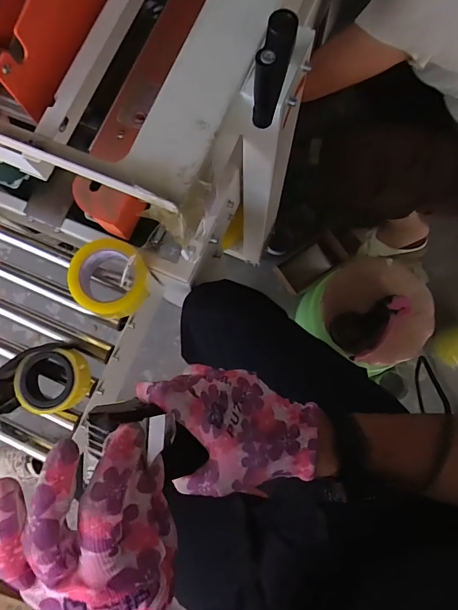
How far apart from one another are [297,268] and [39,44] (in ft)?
2.956

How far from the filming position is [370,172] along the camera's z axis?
1.177m

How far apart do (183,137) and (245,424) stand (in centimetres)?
32.0

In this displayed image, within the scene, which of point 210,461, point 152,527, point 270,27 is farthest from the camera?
point 270,27

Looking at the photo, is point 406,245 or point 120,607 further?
point 406,245

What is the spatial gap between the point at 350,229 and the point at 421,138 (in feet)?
1.168

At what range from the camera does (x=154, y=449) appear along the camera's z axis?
25.0 centimetres

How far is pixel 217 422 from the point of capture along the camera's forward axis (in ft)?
0.980

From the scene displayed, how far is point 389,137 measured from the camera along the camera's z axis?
1098 millimetres

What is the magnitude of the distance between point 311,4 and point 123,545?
87.6cm

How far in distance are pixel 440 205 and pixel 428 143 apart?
16.4 centimetres

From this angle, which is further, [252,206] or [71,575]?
[252,206]

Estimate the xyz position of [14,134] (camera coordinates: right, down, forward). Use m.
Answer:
(-0.247, -0.196, 0.451)

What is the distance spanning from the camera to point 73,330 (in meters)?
0.646

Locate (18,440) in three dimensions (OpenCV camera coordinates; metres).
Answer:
(-0.316, 0.205, 0.589)

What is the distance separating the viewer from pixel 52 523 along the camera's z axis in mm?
190

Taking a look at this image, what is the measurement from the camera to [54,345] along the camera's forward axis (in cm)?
58.3

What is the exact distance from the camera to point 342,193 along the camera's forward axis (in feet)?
4.130

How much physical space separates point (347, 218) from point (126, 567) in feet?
4.140

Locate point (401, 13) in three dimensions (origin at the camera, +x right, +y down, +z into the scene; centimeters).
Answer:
(29.6, -50.1, 67.2)

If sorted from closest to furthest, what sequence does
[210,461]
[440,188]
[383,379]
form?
1. [210,461]
2. [440,188]
3. [383,379]

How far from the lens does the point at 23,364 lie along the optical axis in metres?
0.545

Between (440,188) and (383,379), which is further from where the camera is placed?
(383,379)
